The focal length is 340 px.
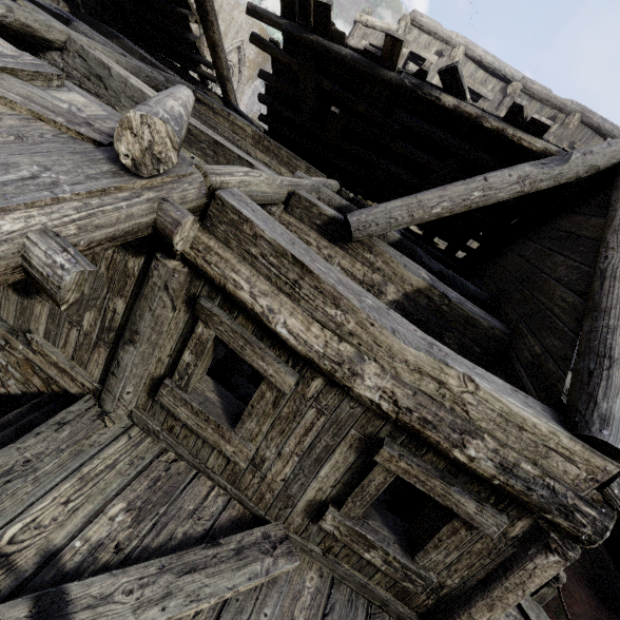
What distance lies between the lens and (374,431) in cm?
343

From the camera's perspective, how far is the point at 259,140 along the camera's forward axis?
9.20 m

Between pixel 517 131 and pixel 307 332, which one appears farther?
pixel 517 131

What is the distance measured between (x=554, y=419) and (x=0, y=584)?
4897 mm

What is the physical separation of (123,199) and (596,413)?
4.24m

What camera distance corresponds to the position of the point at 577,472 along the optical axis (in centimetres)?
297

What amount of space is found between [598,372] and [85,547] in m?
5.07

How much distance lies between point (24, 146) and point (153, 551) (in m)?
3.75

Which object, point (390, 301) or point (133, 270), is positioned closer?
point (133, 270)

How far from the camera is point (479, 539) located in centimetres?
343

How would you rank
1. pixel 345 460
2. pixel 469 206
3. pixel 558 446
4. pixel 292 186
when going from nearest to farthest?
pixel 558 446 < pixel 345 460 < pixel 469 206 < pixel 292 186

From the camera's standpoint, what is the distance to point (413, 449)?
3377mm

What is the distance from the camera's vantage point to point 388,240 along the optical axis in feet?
22.3

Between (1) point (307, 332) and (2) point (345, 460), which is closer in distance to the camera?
(1) point (307, 332)

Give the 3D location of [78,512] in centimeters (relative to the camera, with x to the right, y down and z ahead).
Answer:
(-230, 202, 325)

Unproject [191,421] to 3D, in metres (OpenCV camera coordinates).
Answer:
(-1.42, 1.33, 3.96)

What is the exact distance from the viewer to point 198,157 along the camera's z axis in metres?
5.62

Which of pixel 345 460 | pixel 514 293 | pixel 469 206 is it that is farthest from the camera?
pixel 514 293

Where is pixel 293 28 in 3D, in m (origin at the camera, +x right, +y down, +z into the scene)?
(-0.35, -5.82, 7.10)

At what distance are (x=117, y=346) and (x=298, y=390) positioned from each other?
224 cm

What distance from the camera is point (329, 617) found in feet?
12.1

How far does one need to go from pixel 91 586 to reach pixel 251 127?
9672mm

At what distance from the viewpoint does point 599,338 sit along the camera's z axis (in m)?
3.44
